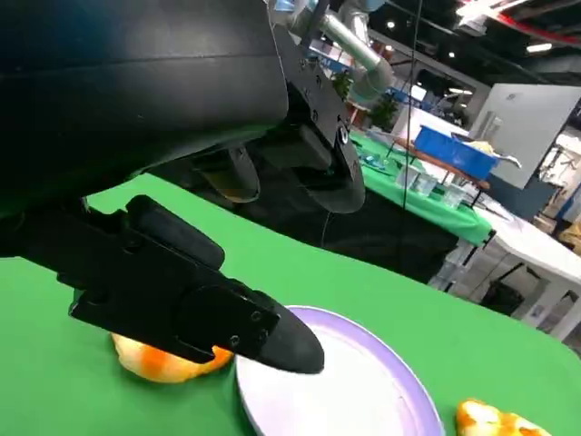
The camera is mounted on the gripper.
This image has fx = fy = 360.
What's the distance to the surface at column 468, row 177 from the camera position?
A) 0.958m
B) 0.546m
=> A)
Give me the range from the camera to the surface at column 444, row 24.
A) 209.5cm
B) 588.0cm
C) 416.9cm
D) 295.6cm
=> C)
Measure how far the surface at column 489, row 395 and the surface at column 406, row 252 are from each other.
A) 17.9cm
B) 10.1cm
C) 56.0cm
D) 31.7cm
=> C)
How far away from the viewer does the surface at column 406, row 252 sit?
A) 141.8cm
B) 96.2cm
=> B)
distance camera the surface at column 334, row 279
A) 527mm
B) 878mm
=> A)
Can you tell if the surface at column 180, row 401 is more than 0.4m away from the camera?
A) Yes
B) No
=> B)
